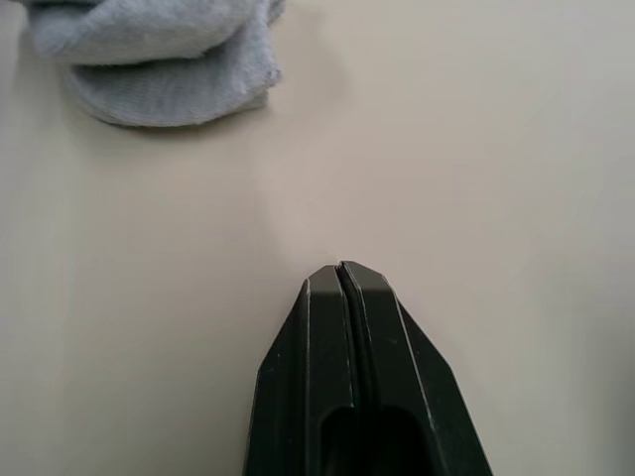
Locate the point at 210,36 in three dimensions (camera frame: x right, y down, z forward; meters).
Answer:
(-0.031, -0.057, 0.111)

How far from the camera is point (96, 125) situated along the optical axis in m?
0.125

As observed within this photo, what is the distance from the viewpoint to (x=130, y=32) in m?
0.100

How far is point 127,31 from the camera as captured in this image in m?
0.100

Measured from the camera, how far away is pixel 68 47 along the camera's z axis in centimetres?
10.2

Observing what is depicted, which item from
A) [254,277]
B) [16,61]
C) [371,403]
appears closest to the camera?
[371,403]

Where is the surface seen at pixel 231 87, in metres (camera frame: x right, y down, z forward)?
(-0.026, -0.045, 0.119)

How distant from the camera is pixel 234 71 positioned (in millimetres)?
121

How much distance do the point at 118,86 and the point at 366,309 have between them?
0.344 feet

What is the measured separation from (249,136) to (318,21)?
0.212 ft

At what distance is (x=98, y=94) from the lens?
119 mm

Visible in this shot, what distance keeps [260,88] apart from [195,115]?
2.1cm

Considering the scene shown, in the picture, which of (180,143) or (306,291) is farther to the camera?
(180,143)

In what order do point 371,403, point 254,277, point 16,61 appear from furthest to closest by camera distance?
point 16,61
point 254,277
point 371,403

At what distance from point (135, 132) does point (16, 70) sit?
0.188ft

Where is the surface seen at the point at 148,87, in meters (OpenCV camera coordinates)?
(-0.052, -0.045, 0.120)

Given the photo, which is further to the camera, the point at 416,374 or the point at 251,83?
the point at 251,83

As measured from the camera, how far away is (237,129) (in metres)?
0.124

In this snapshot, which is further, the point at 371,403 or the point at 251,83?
the point at 251,83

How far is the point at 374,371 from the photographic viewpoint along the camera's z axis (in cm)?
6.0

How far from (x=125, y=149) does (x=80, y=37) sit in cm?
3.2

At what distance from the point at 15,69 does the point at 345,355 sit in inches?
6.15

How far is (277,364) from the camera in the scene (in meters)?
0.063
